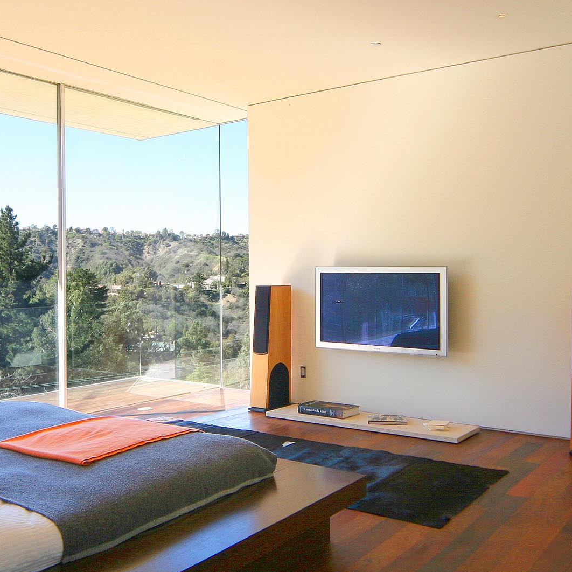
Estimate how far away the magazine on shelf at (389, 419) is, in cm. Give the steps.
Opposite edges: (367, 419), (407, 420)
Physical size ≈ 30.2 cm
Size in pixels = √((407 − 367)² + (420 − 419)²) = 40 px
Focal length ≈ 680 px
Distance from the camera = focal length × physical size ÷ size in pixels = 680 × 30.2 ÷ 40 = 513.4 cm
